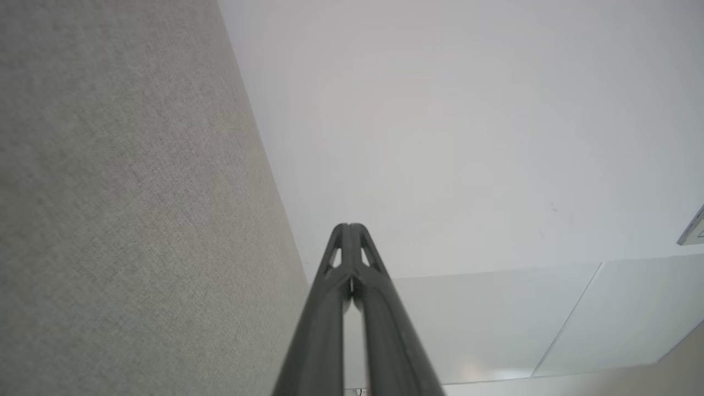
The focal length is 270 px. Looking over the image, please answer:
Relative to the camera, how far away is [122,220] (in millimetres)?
143

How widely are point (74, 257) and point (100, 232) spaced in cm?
1.6

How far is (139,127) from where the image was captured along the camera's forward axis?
0.520ft

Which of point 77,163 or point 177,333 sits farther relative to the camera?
point 177,333

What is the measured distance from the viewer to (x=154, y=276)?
15.9 centimetres

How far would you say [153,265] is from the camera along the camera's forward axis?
0.521 ft

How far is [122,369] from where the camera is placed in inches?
5.31

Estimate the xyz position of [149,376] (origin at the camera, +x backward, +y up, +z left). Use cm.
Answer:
(-14.9, -10.9, 11.6)

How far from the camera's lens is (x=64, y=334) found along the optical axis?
0.111 meters

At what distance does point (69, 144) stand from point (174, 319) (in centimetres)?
11.8

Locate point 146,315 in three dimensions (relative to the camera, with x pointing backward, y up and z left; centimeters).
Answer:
(-15.1, -7.3, 11.8)

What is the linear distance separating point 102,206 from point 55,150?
0.108 feet

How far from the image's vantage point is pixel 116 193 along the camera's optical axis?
14.1 cm

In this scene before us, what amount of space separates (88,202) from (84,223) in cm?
1.0

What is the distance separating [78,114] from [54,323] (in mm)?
96

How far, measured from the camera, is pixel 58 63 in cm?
11.7

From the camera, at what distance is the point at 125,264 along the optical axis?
14.3cm

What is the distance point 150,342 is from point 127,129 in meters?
0.126

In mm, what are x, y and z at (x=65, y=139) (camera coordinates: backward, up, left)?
(-119, 24, 132)
